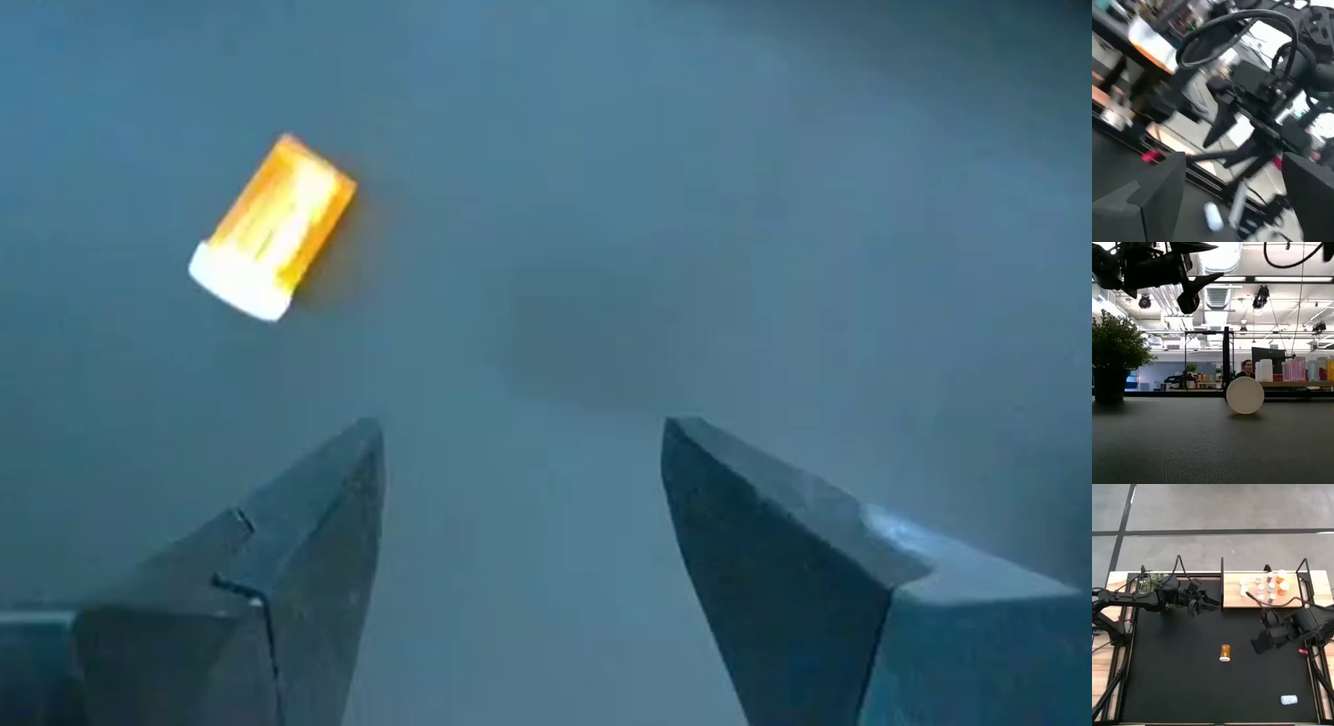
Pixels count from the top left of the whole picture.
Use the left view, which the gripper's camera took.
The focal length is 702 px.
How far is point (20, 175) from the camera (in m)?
0.36
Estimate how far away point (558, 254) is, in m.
0.31
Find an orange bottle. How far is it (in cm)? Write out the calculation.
Location: (275, 225)
Edges: (225, 301), (326, 161)
Span in pixels = √((326 − 225)² + (301 − 161)²) = 173 px
Real span ≈ 7.5 cm
Distance = focal length × real span ÷ span in pixels = 702 × 7.5 ÷ 173 = 30.4 cm
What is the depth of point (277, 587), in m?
0.06
